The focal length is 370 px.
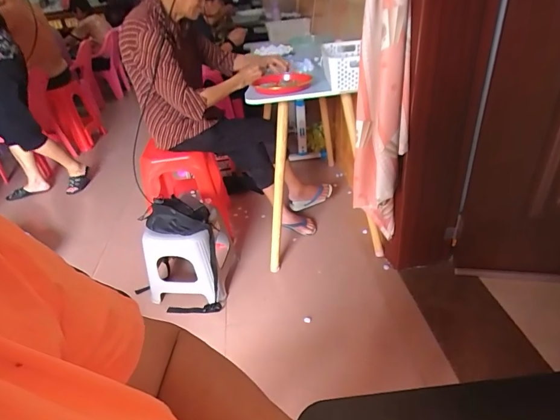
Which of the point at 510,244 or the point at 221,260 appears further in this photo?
the point at 221,260

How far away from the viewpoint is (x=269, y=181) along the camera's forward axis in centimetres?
168.6

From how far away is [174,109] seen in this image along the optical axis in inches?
53.02

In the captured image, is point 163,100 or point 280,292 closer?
point 163,100

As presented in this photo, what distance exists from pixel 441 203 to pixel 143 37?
122.1cm

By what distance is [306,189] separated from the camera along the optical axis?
6.145ft

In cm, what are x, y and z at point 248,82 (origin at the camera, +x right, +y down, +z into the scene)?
(-11.5, -47.1, 136.8)

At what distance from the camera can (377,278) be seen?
5.018ft

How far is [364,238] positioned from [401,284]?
1.036 feet

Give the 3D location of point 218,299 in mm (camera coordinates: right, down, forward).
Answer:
(-236, 342, 1418)

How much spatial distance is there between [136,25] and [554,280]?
1705mm

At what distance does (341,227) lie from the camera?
1.812m

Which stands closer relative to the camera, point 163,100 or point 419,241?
point 163,100

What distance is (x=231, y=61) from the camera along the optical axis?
5.049 ft

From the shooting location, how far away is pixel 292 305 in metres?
1.484

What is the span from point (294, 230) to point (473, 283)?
79.0 cm

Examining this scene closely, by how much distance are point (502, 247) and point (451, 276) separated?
22.5 centimetres

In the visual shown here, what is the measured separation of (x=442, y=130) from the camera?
1.248 m

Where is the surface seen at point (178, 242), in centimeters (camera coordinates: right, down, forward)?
(-36.2, 11.6, 132.1)

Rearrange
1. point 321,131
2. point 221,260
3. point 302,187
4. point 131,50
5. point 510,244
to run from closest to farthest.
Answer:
1. point 131,50
2. point 510,244
3. point 221,260
4. point 302,187
5. point 321,131

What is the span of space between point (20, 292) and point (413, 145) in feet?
4.109

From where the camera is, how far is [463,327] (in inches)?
55.72

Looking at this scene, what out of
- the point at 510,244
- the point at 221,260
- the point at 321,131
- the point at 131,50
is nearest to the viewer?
the point at 131,50
